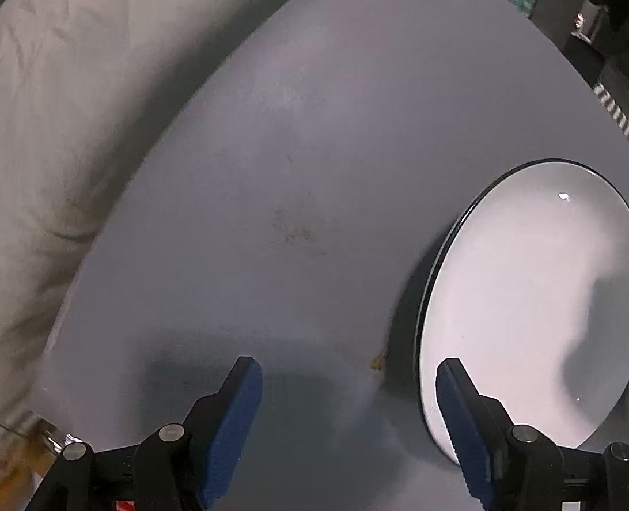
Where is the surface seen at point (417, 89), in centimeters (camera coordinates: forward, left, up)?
(15.3, -4.9, 8.2)

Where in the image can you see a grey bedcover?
(21, 114)

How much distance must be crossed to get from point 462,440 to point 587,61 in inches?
24.78

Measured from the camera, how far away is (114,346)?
0.480ft

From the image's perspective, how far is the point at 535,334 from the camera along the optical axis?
16.2 cm

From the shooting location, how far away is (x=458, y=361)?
3.96 inches

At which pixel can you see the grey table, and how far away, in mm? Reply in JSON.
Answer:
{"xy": [302, 124], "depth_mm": 149}

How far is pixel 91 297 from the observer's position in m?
0.144

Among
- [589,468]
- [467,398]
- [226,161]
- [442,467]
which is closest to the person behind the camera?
[589,468]

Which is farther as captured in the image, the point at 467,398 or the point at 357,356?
the point at 357,356

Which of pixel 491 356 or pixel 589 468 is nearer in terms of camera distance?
pixel 589 468

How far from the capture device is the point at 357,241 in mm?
155

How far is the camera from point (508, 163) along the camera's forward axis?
16.1 cm

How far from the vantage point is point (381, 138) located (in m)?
0.153

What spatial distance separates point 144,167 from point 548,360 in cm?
23.5

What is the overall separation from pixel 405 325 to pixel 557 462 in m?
0.108

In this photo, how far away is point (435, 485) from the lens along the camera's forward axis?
0.551 feet

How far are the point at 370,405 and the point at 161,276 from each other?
0.115 m

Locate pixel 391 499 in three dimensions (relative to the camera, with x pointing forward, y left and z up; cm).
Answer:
(16.6, -4.2, -14.2)
